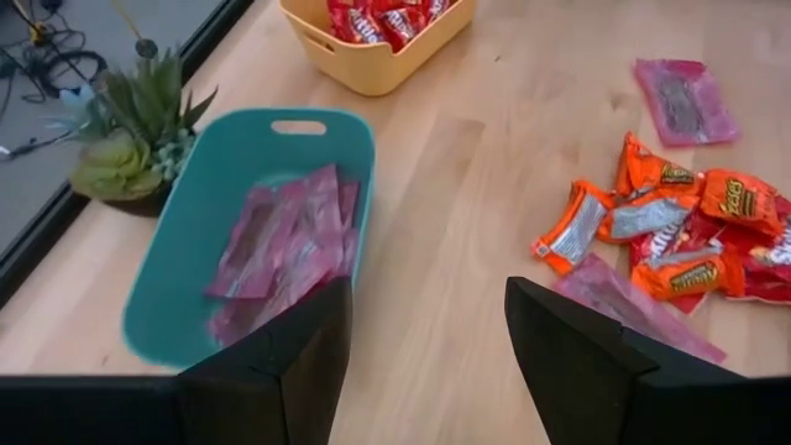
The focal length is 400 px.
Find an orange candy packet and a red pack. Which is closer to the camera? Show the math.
Orange candy packet: pixel (674, 276), depth ≈ 29.2 cm
Red pack: pixel (355, 26), depth ≈ 41.8 cm
Comparison: 29.2 < 41.8
Closer: orange candy packet
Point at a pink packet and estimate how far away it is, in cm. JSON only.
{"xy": [693, 121], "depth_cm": 37.6}
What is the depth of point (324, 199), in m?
0.351
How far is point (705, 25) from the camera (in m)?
0.439
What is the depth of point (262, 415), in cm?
5.0
